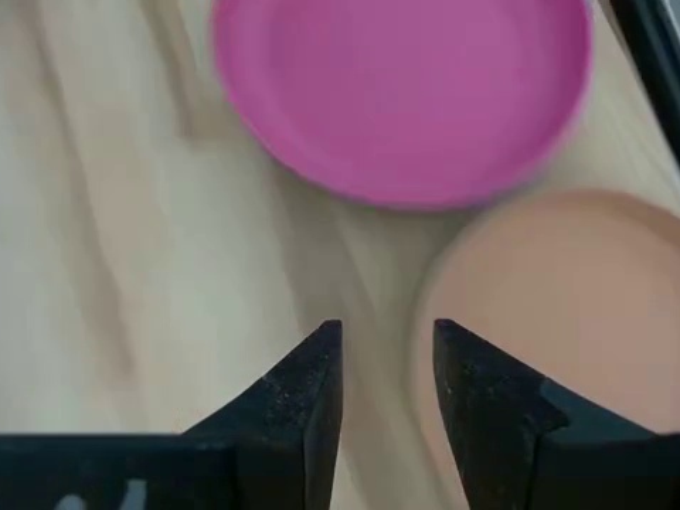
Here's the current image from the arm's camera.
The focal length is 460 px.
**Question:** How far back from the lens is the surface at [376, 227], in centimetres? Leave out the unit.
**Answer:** 30.9

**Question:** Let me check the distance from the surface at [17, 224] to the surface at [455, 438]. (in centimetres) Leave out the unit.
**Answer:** 32.4

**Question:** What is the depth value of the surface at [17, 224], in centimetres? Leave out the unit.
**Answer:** 30.6

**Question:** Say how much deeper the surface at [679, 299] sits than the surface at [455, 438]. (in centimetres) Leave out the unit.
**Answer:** 17.8

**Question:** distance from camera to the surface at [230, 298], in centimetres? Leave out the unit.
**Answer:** 30.2

